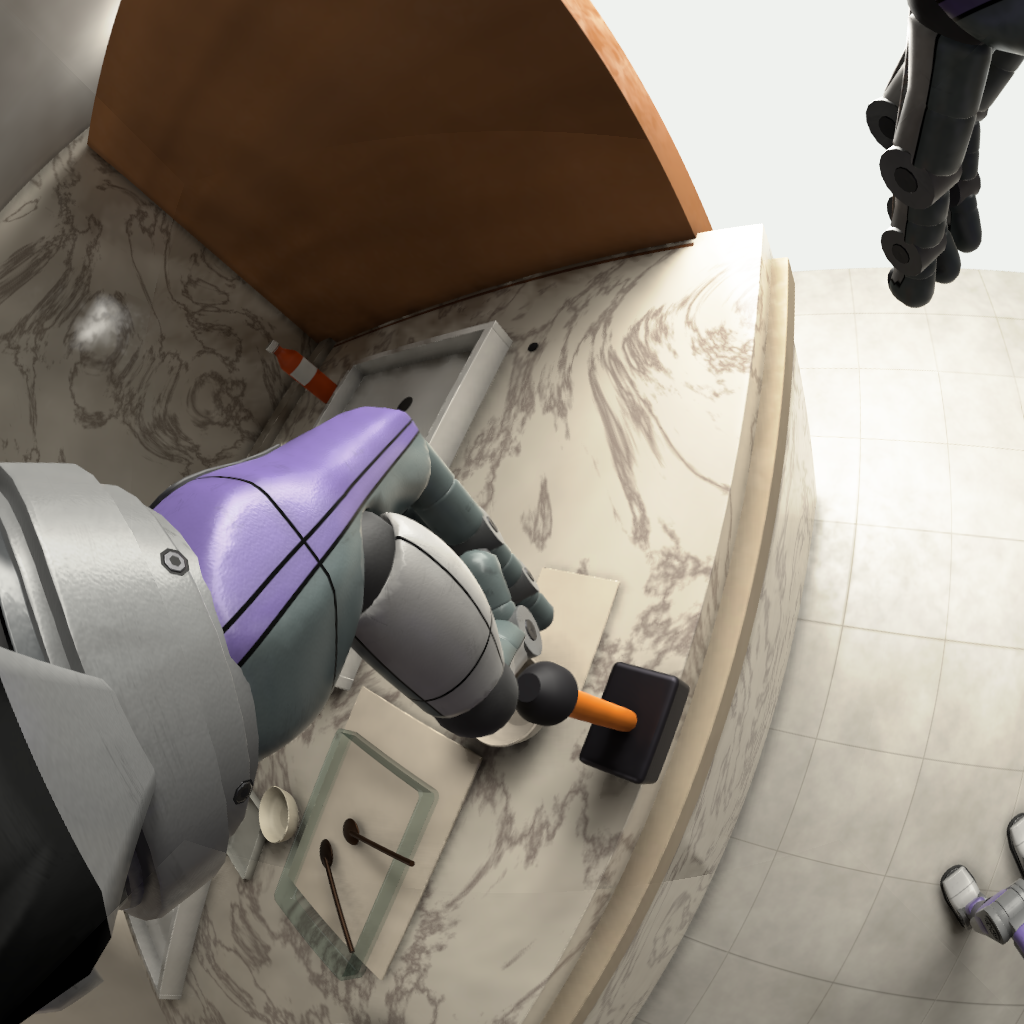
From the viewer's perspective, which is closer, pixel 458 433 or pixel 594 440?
pixel 594 440

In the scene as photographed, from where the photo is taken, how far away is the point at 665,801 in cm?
39.9

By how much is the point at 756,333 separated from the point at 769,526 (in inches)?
9.85

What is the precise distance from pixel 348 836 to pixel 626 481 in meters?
0.553

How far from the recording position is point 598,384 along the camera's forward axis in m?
0.650

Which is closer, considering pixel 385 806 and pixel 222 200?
pixel 385 806

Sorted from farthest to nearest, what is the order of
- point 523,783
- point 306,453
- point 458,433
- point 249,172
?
point 249,172 → point 458,433 → point 523,783 → point 306,453

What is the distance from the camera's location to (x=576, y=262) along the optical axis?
33.62 inches

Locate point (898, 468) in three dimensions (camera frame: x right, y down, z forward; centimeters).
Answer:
(114.0, -12.8, 111.1)

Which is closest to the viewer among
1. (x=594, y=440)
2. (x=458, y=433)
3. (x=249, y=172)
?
(x=594, y=440)

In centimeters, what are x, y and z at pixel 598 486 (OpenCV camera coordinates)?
(10.2, -3.0, 56.4)

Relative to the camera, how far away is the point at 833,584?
1.103 m

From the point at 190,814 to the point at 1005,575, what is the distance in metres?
1.530

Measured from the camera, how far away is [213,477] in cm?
6.9

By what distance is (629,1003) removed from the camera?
2.036ft

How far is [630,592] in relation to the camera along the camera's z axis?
474mm

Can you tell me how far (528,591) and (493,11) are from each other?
0.773 meters

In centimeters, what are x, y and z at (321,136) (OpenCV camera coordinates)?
(-37.9, -74.7, 71.0)

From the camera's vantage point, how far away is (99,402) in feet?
3.254

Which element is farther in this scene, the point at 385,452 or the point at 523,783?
the point at 523,783

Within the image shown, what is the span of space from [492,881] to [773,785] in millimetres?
926

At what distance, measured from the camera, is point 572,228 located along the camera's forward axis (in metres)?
0.779

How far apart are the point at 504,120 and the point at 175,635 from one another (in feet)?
2.811
